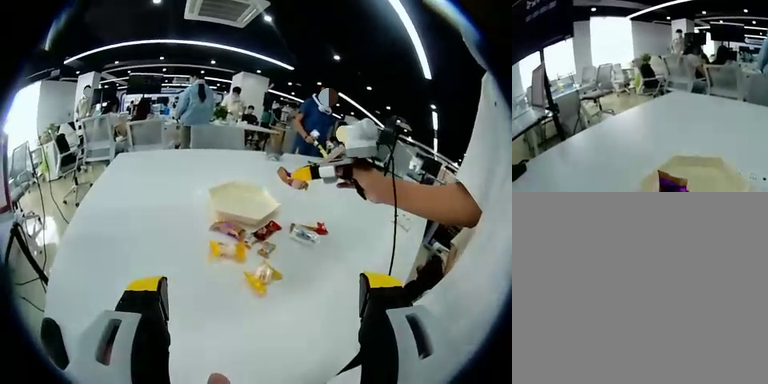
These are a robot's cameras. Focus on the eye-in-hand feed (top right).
What's the straight distance from the spot at pixel <609, 116> over to the spot at pixel <605, 143>? (in m) Use a full sentence.
Answer: The Euclidean distance from the spot at pixel <609, 116> to the spot at pixel <605, 143> measures 2.43m.
Checking: how far is the hexagonal paper container located at <718, 176> from the spot at pixel <609, 81>? (in m) Use a full sentence.
Answer: Measured in 3D, the distance from the hexagonal paper container located at <718, 176> to the spot at pixel <609, 81> is 2.71m.
How far is the spot at pixel <569, 48> from the spot at pixel <663, 48>? (in m) Use a full sentence.
Answer: Going straight from the spot at pixel <569, 48> to the spot at pixel <663, 48> covers 3.66m.
